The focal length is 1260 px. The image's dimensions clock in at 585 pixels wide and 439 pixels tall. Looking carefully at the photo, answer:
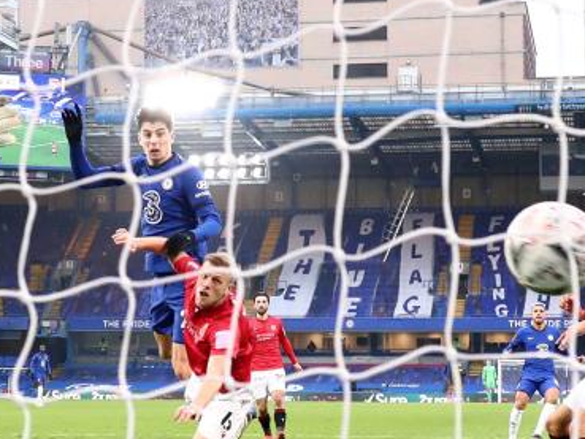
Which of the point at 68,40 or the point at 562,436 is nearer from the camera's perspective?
the point at 562,436

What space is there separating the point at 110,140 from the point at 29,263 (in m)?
5.68

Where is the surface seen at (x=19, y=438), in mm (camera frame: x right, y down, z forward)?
(-3219, 2581, 14760)

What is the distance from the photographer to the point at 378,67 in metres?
44.7

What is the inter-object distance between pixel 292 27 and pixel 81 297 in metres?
11.6

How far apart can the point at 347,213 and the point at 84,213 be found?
8.50 metres

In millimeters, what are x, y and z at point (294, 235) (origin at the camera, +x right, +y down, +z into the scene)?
(35, 487, 38961)

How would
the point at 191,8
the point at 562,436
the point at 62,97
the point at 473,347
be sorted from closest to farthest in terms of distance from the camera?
the point at 62,97, the point at 562,436, the point at 473,347, the point at 191,8

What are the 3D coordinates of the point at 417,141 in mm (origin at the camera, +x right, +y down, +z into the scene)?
(3500, -2183, 35610)

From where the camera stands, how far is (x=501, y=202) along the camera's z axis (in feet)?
129

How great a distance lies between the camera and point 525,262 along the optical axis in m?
4.95

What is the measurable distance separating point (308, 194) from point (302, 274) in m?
3.49

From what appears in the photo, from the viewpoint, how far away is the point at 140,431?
1630 cm

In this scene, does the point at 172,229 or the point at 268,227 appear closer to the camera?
the point at 172,229

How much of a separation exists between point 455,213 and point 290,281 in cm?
545

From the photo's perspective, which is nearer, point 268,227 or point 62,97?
point 62,97

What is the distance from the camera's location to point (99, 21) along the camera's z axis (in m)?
41.9

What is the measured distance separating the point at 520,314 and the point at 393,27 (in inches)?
581

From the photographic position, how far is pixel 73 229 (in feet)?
132

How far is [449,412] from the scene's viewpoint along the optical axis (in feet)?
74.4

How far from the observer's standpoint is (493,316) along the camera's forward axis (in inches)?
1374

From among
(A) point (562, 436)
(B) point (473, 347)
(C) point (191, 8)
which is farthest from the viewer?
(C) point (191, 8)

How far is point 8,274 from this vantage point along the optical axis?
37479mm
